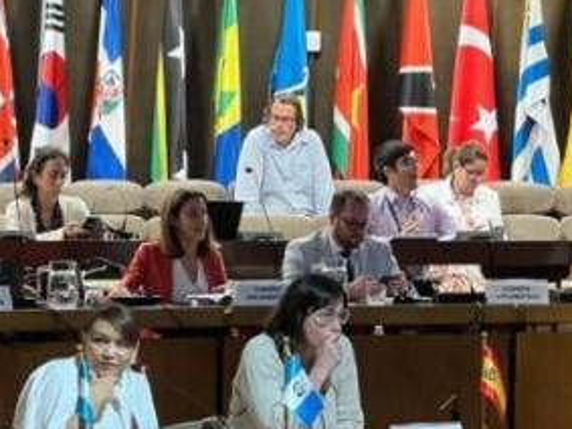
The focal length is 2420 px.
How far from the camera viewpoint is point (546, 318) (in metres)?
8.84

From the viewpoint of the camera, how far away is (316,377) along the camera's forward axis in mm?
7078

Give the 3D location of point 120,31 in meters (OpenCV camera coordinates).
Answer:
(-0.97, -1.07, 14.21)

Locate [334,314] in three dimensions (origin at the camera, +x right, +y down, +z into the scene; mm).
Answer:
(140, 290, 7021)

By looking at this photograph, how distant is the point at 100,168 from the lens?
1404 cm

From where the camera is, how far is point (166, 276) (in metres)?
8.92

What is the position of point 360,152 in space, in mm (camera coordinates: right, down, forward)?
(444, -366, 14469)

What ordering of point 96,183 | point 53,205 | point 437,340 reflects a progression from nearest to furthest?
point 437,340 → point 53,205 → point 96,183

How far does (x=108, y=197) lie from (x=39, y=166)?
7.35ft

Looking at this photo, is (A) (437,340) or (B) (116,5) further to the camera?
(B) (116,5)

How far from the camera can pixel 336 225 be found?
9119 mm

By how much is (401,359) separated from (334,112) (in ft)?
19.2

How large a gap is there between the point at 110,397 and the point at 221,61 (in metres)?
7.97

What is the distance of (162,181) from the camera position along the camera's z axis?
13.9m

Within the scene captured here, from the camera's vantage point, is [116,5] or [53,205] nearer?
[53,205]

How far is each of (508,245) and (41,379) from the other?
3.47 m

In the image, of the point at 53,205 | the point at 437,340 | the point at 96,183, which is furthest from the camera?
the point at 96,183

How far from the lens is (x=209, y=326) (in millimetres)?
8605

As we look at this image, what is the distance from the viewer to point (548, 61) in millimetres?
14725

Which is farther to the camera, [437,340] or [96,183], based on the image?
[96,183]

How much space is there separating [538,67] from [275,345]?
7.73 meters

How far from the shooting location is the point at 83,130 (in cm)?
1448

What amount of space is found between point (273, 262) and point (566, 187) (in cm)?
446
